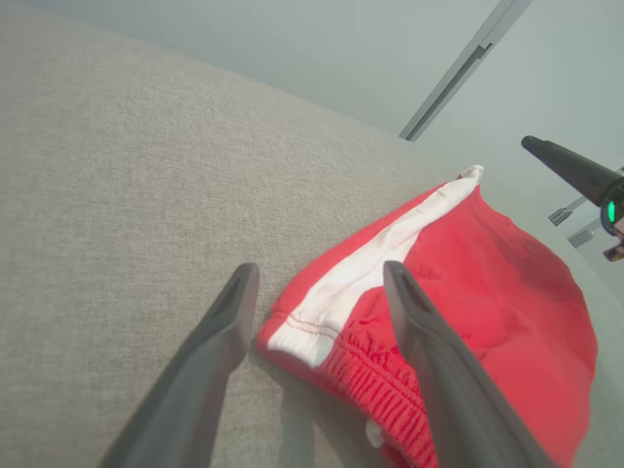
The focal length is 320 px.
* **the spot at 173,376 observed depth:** 6 cm.
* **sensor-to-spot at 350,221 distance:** 21 cm.
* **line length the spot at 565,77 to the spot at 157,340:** 102 cm.
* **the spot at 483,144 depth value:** 89 cm.
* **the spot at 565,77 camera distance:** 75 cm.
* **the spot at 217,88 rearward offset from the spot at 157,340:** 14 cm.
